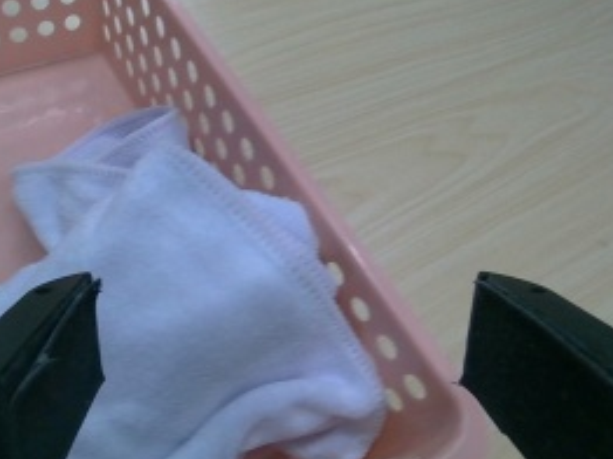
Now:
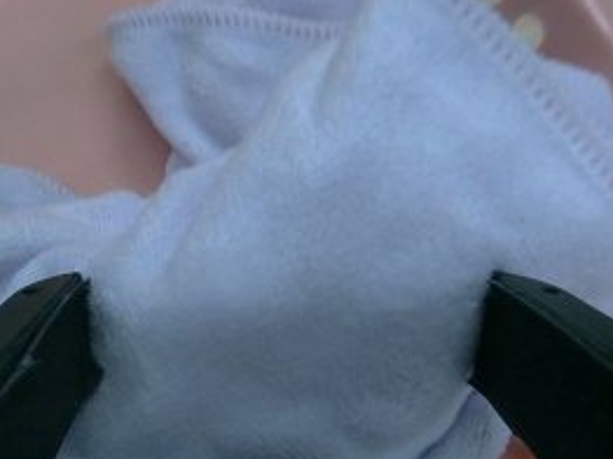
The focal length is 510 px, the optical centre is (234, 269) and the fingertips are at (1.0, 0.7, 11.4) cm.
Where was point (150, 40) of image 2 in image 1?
[36, 183]
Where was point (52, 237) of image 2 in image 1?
out of view
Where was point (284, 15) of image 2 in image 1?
[122, 167]
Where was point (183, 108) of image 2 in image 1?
[55, 227]
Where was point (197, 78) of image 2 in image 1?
[64, 207]
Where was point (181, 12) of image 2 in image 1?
[56, 165]
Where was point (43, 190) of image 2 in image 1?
out of view
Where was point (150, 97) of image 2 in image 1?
[34, 220]
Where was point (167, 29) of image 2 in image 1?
[47, 175]
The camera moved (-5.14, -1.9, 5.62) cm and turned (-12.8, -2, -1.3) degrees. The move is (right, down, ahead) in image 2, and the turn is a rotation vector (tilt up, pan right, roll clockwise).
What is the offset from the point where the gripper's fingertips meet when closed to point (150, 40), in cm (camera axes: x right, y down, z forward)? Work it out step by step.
In image 1: (36, 183)
Lens distortion: small
With the camera's turn undone = (36, 183) rotated by (12.8, 2, 1.3) degrees = (47, 56)
Disparity in x = 47 − 150 = -103 px
Pixels from centre = 47 − 234 = -187 px
Depth = (focal length × move right − pixels from centre × move ahead) ÷ disparity = (510 × (-5.14) − (-187) × 5.62) ÷ (-103) = (-2621.4 − (-1050.94)) ÷ (-103) = -1570.46 ÷ (-103) = 15.2 cm
Right of the camera = (x − centre x) × depth ÷ focal length = (150 − 234) × 15.2 ÷ 510 = -2.5 cm
Down from the camera = (y − centre y) × depth ÷ focal length = (40 − 269) × 15.2 ÷ 510 = -6.8 cm
Offset = (right, down, depth) − fingertips = (-2.5, -6.8, 15.2) − (1.0, 0.7, 11.4) = (-3.5, -7.5, 3.8) cm
If I closed now, would that point be between the fingertips? no
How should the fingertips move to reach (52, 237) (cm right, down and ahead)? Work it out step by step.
In image 1: out of view, so can't triangulate
Depth ≈ 10.9 cm
Right of the camera = (x − centre x) × depth ÷ focal length = (52 − 234) × 10.9 ÷ 510 = -3.9 cm
Down from the camera = (y − centre y) × depth ÷ focal length = (237 − 269) × 10.9 ÷ 510 = -0.7 cm
Offset = (right, down, depth) − fingertips = (-3.9, -0.7, 10.9) − (1.0, 0.7, 11.4) = (-4.9, -1.4, -0.5) cm
If I closed now, would that point be between the fingertips? maybe
